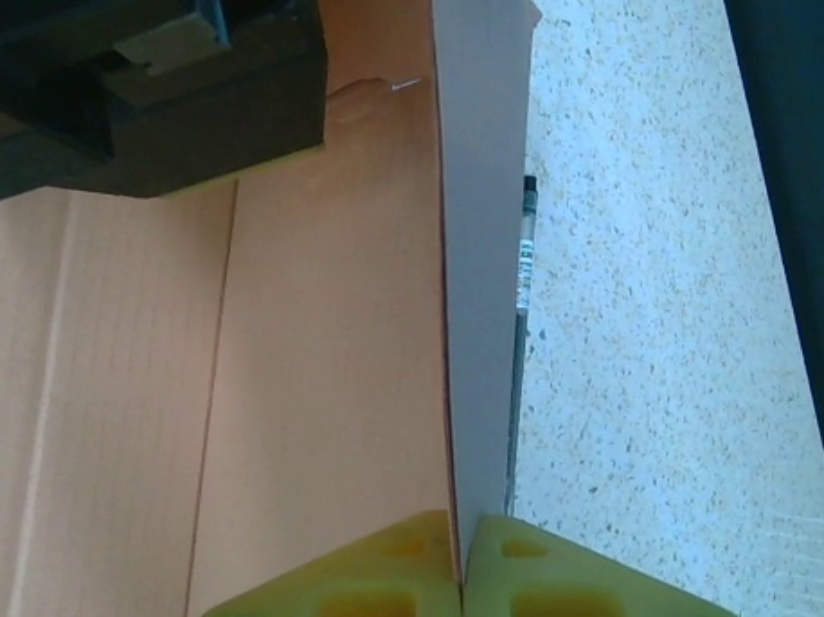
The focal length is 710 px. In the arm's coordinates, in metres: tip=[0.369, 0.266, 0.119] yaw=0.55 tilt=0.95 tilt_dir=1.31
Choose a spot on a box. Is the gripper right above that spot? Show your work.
Box: pixel (148, 403)
Spot straight below the gripper: (142, 475)
Offset right in the picture: about 0.000 m
Offset up in the picture: about 0.017 m
Picture right, in the arm's axes = (cos(yaw), sin(yaw)) = (cos(0.55), sin(0.55)) = (0.853, 0.523)
Picture up, in the arm's axes = (-sin(yaw), cos(yaw)) = (-0.523, 0.853)
Move = offset right * picture right + offset up * picture up = 0.000 * (0.853, 0.523) + 0.017 * (-0.523, 0.853) = (-0.009, 0.015) m
New position = tip + move = (0.369, 0.266) + (-0.009, 0.015) = (0.360, 0.281) m
Distance to move = sqrt((-0.009)^2 + 0.015^2) = 0.017 m
Lined up (within 0.02 m)? 0.017 < 0.02, so yes
